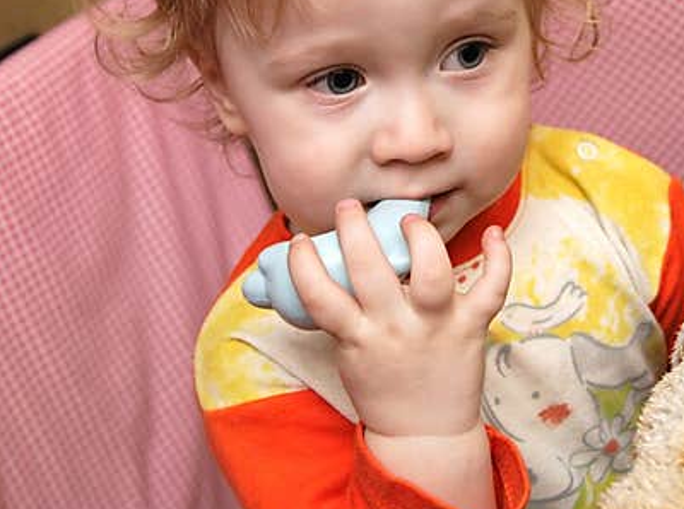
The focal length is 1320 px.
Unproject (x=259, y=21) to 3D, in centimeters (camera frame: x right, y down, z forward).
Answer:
(-4, -12, 65)

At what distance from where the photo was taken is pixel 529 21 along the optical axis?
70 cm

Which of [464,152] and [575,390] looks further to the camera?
[575,390]

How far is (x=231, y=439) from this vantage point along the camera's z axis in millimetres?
779

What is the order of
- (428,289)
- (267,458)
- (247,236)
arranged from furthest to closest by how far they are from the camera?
1. (247,236)
2. (267,458)
3. (428,289)

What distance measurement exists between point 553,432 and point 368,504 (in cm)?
22

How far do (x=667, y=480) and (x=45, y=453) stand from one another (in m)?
0.70

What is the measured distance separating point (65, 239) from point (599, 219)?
0.46 metres

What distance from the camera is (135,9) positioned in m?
1.09

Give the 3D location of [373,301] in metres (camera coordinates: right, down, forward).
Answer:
(0.01, 0.02, 0.58)

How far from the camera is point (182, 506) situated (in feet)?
3.83

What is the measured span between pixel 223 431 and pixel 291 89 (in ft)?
0.75

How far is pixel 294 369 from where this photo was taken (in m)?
0.77

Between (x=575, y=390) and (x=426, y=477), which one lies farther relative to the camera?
(x=575, y=390)

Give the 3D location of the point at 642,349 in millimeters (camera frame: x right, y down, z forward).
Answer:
(183, 58, 799)

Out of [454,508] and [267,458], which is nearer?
[454,508]

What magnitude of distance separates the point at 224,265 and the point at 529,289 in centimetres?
50

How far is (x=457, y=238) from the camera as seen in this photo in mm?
771

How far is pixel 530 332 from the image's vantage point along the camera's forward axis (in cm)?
79

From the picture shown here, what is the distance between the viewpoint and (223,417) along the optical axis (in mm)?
787

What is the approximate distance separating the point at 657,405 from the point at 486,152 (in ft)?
0.67

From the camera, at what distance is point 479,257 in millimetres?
768

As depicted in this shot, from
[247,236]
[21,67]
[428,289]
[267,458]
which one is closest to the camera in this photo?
[428,289]
